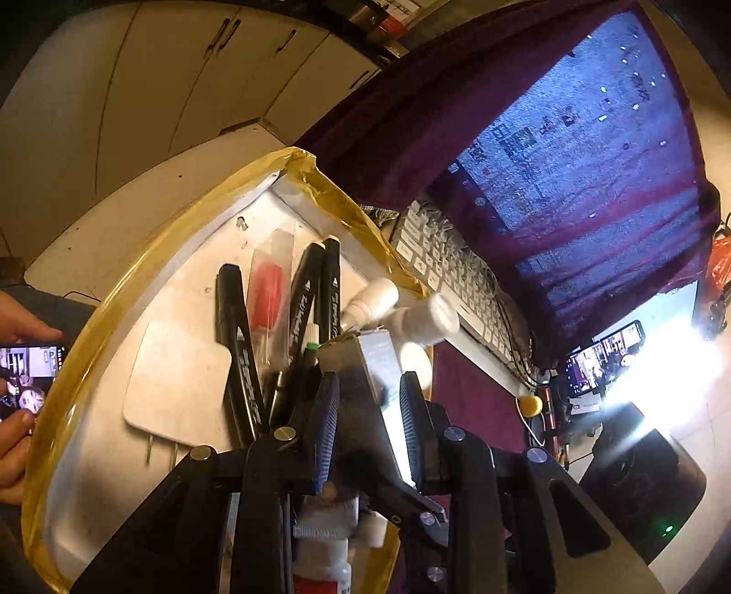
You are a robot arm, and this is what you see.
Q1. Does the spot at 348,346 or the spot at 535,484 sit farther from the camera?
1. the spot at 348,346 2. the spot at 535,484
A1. 1

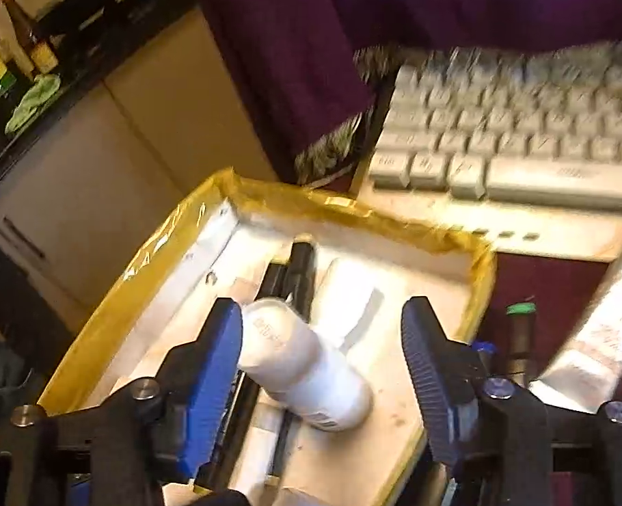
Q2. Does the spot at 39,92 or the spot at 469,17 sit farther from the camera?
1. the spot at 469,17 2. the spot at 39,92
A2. 2

